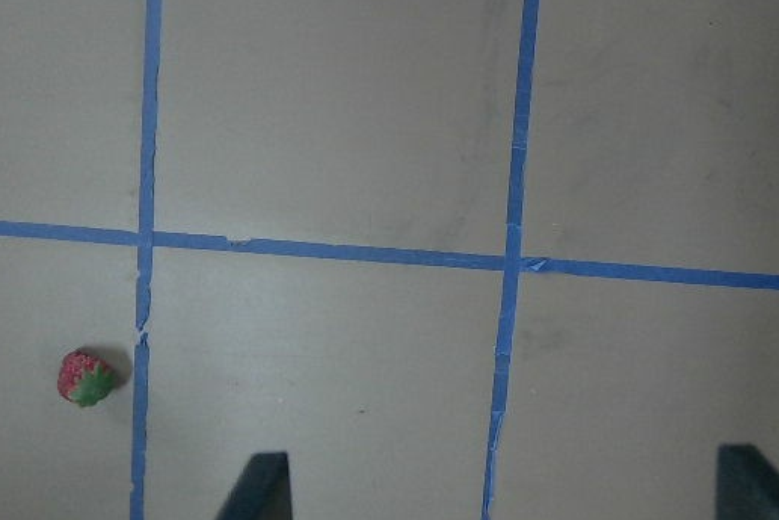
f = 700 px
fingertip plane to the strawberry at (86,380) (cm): 28.3
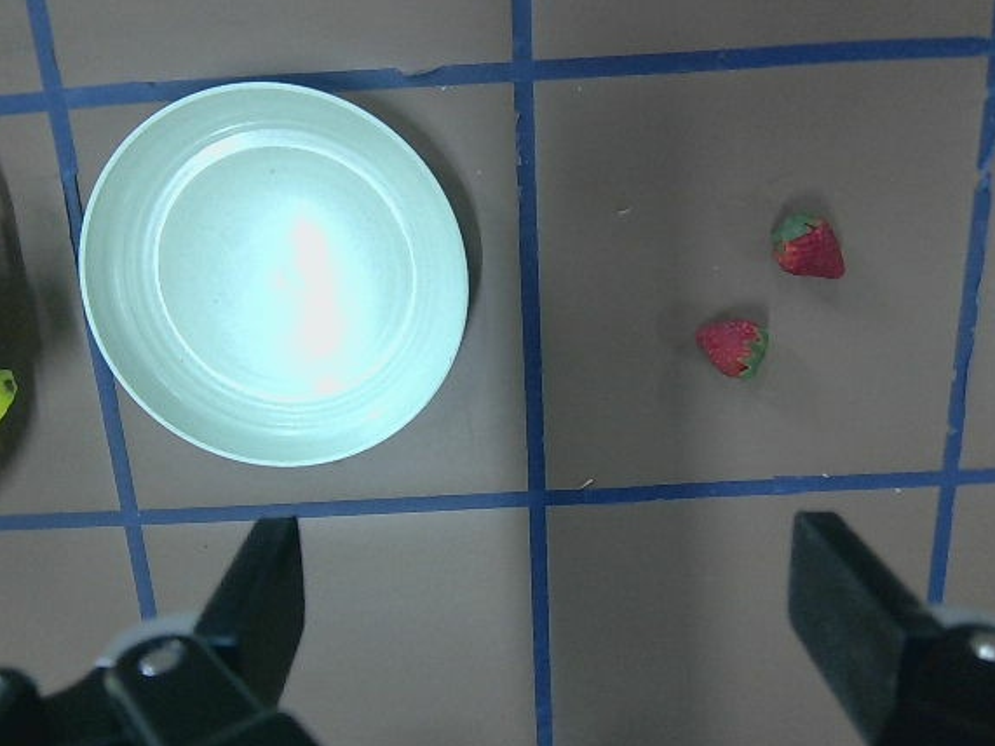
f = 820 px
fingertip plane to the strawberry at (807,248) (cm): 26.2
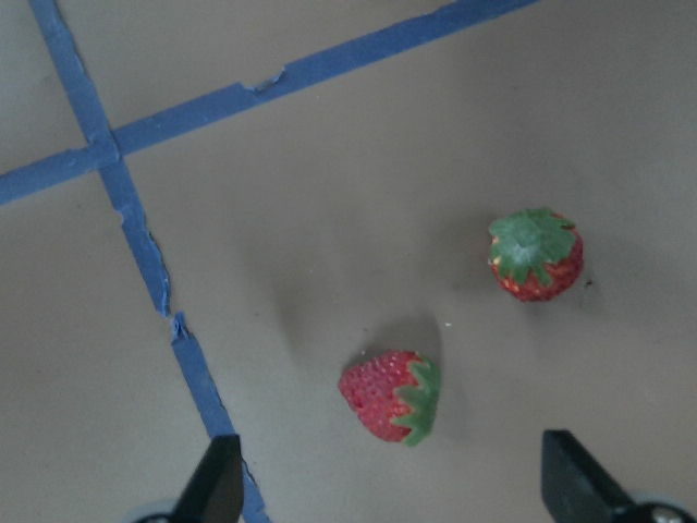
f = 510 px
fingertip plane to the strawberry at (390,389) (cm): 1.0
